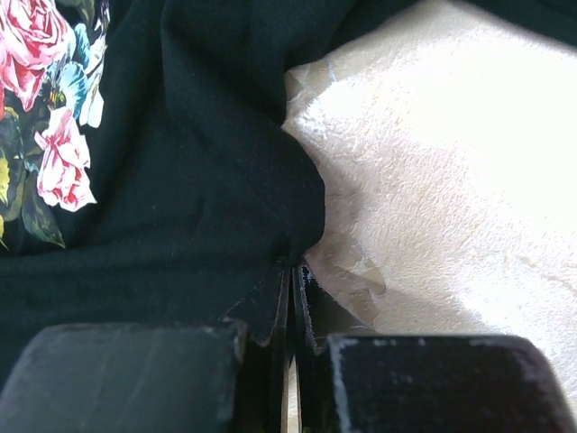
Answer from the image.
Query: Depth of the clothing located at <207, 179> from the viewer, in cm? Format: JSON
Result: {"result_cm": 15.6}
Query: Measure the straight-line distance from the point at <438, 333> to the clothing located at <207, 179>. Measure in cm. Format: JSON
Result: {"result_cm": 11.3}
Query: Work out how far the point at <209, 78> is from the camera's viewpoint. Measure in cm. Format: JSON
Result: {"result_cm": 14.1}
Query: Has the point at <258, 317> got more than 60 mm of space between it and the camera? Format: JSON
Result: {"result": true}
